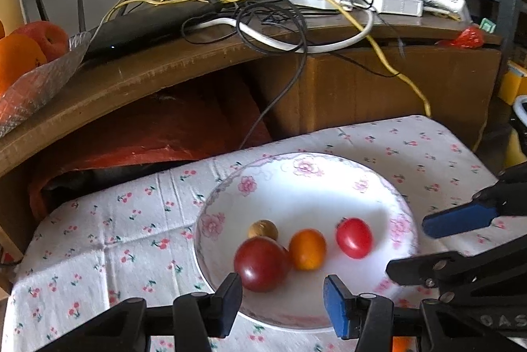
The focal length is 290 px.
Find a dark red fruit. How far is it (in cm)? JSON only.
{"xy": [261, 263], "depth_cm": 20.3}
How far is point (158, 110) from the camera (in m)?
0.336
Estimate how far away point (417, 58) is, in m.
0.343
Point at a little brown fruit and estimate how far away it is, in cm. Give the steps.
Position in the image: (263, 229)
Edge pixels: (249, 228), (277, 230)
Apparent size = sqrt((277 - 249)^2 + (230 - 228)^2) = 28 px
Physical size ≈ 2.4 cm
Distance = focal length * physical size / apparent size = 290 * 2.4 / 28 = 24.9 cm
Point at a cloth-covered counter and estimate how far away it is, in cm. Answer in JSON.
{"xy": [103, 238], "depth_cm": 26.8}
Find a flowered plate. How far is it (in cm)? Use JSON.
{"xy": [399, 211], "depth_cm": 24.4}
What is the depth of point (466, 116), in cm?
46.6
